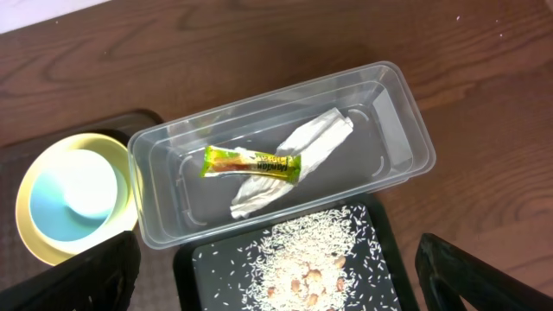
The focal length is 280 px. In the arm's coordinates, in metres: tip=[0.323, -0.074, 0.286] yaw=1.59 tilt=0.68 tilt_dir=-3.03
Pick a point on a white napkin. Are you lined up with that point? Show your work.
White napkin: pixel (315, 138)
Where the gripper would land if lowered straight down: (291, 232)
Offset right in the picture: about 0.035 m
Offset up in the picture: about 0.122 m
Picture right, in the arm's axes = (cos(yaw), sin(yaw)) = (cos(1.59), sin(1.59)) = (-0.019, 1.000)
Picture up, in the arm's axes = (-sin(yaw), cos(yaw)) = (-1.000, -0.019)
Move = offset right * picture right + offset up * picture up = 0.035 * (-0.019, 1.000) + 0.122 * (-1.000, -0.019) = (-0.123, 0.033) m
Target = tip + move = (0.323, -0.074) + (-0.123, 0.033) = (0.200, -0.041) m
Length of the move = sqrt((-0.123)^2 + 0.033^2) = 0.127 m
Lined up (within 0.02 m)? 0.127 >= 0.02, so no
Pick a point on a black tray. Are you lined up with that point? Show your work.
Black tray: pixel (193, 288)
Where the gripper would land if lowered straight down: (291, 232)
Offset right in the picture: about -0.130 m
Offset up in the picture: about -0.074 m
Picture right, in the arm's axes = (cos(yaw), sin(yaw)) = (cos(1.59), sin(1.59)) = (-0.019, 1.000)
Picture up, in the arm's axes = (-sin(yaw), cos(yaw)) = (-1.000, -0.019)
Move = offset right * picture right + offset up * picture up = -0.130 * (-0.019, 1.000) + (-0.074) * (-1.000, -0.019) = (0.076, -0.129) m
Target = tip + move = (0.323, -0.074) + (0.076, -0.129) = (0.399, -0.203) m
Length of the move = sqrt(0.076^2 + (-0.129)^2) = 0.150 m
Lined up (within 0.02 m)? 0.150 >= 0.02, so no
